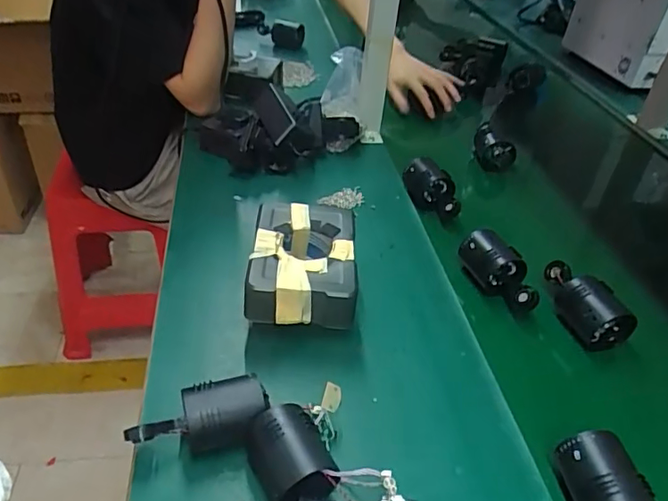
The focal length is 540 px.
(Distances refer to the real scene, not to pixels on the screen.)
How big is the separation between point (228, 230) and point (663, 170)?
36.34 inches

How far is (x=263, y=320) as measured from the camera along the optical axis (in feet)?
1.802

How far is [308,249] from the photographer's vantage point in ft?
2.057

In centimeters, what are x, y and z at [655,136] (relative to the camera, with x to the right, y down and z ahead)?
(64.5, -22.8, 114.2)

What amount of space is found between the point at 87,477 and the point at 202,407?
1.001 meters

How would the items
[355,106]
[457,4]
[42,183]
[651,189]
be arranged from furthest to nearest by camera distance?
[457,4], [42,183], [651,189], [355,106]

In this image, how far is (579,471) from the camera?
0.444 meters

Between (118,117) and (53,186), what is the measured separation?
374 millimetres

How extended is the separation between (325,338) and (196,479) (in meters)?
0.188

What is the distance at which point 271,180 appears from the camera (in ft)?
2.733

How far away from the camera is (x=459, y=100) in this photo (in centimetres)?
116.2

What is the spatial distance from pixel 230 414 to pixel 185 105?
27.79 inches

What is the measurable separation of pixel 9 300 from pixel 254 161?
4.192ft

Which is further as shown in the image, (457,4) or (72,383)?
(457,4)

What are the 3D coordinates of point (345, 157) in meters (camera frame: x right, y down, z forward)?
(0.019, -0.159, 0.932)

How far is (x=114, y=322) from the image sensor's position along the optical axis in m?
1.436

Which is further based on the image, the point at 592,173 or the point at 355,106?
the point at 592,173

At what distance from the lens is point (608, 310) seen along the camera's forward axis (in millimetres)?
621

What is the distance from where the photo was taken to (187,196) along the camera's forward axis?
0.882 meters

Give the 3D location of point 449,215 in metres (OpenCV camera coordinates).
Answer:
(0.164, -0.050, 0.792)

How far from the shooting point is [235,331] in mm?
780

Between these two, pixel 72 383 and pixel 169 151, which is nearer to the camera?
pixel 169 151

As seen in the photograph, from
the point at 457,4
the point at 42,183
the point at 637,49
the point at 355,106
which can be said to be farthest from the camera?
the point at 457,4
